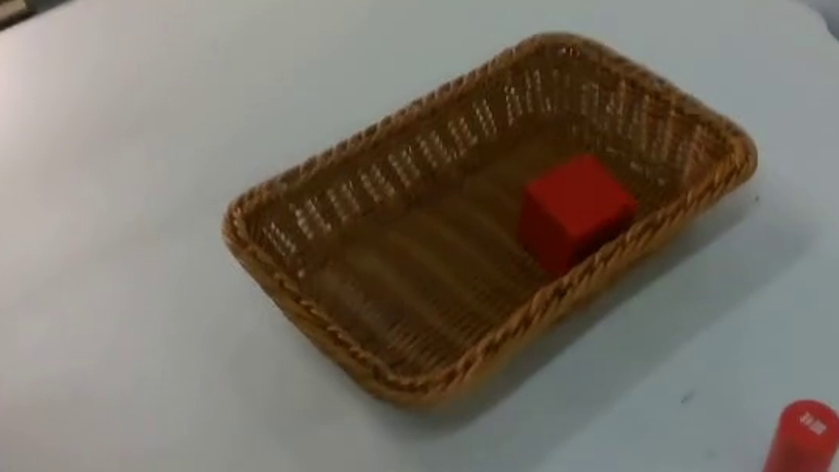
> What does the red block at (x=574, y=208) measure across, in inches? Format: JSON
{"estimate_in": 2.7}
